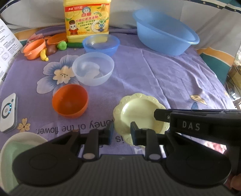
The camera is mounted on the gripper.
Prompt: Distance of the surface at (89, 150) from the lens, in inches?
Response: About 2.6 in.

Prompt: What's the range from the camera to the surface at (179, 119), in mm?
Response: About 96 mm.

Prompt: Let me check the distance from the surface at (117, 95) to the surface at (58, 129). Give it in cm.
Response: About 13.5 cm.

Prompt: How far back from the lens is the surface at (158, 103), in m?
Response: About 0.187 m.

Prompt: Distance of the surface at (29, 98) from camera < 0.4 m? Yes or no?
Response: Yes.

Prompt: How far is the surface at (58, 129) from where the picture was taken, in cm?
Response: About 17.3 cm.

